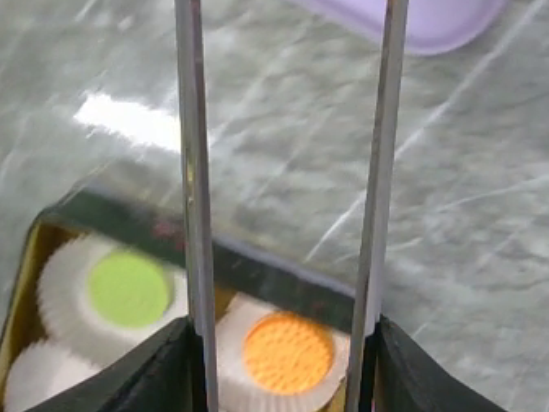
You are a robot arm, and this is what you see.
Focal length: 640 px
From the lens, the spot at column 59, row 80 is about 32.0 cm away.
From the lens, the spot at column 30, row 109 is about 32.6 cm away.
From the lens, the spot at column 114, row 316 is about 35.1 cm away.
From the lens, the spot at column 222, row 101 is about 31.7 cm away.
From the lens, the spot at column 13, row 95 is about 32.4 cm away.
From the lens, the spot at column 26, row 394 is about 36.3 cm away.
The distance between the camera and the spot at column 232, row 30 comes out to 30.5 cm.
The actual distance between the spot at column 13, row 95 and the spot at column 26, row 394 is close to 16.7 cm.
